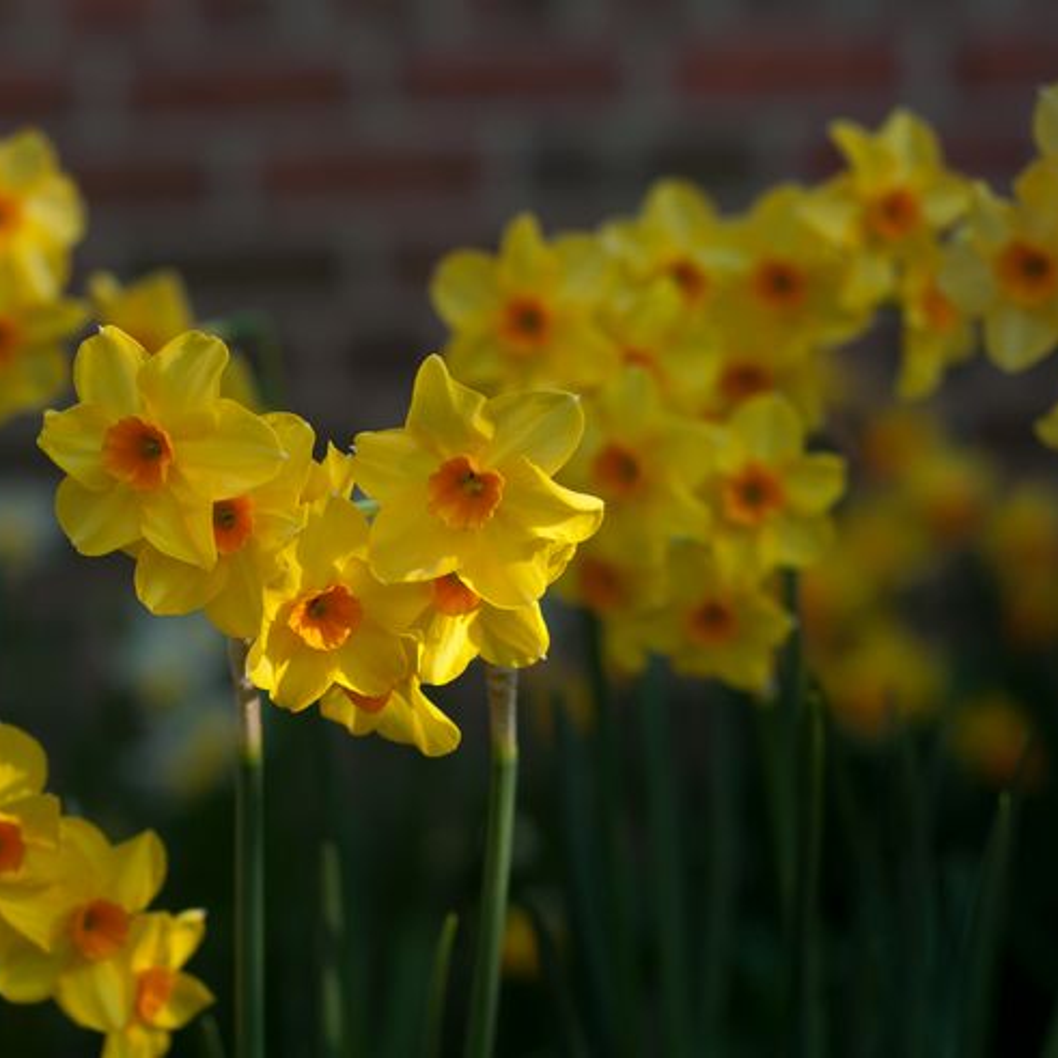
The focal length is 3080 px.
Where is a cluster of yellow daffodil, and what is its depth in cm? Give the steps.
Location: (311, 531)
Endpoints: (39, 440), (544, 591)
Apparent span = √((544 - 39)² + (591 - 440)²) = 527 px
Actual span ≈ 8.7 cm
Distance = focal length × actual span / apparent span = 3080 × 8.7 / 527 = 50.8 cm
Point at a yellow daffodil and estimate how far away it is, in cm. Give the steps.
Location: (475, 490)
Endpoints: (356, 438), (589, 535)
Apparent span = √((589 - 356)² + (535 - 438)²) = 252 px
Actual span ≈ 4.2 cm
Distance = focal length × actual span / apparent span = 3080 × 4.2 / 252 = 51.3 cm
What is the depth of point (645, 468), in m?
0.616
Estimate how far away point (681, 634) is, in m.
0.638
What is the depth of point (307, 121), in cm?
107.4
